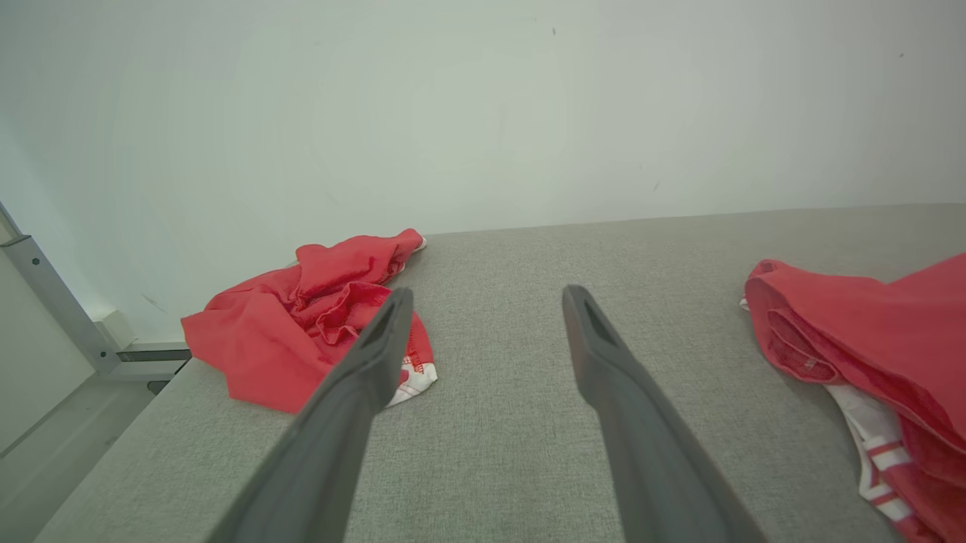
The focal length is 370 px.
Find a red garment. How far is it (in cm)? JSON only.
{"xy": [276, 329], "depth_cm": 28.0}
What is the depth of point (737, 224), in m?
0.453
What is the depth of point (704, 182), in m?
0.641
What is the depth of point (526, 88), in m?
0.576
